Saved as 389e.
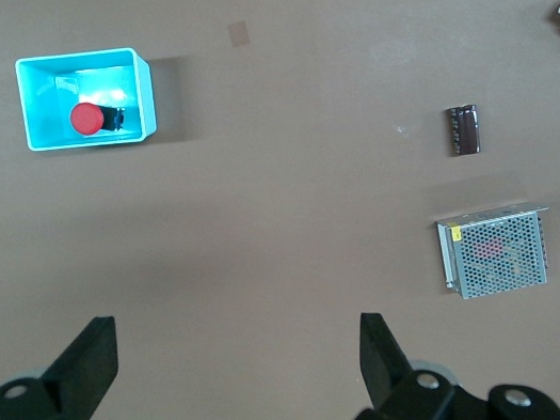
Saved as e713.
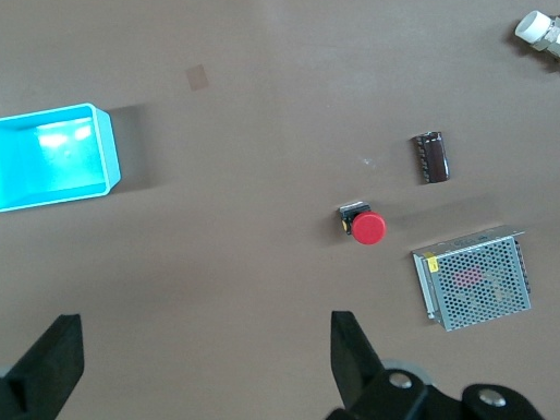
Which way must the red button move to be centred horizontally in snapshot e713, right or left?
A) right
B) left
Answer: B) left
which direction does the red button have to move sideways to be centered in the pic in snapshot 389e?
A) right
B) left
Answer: A) right
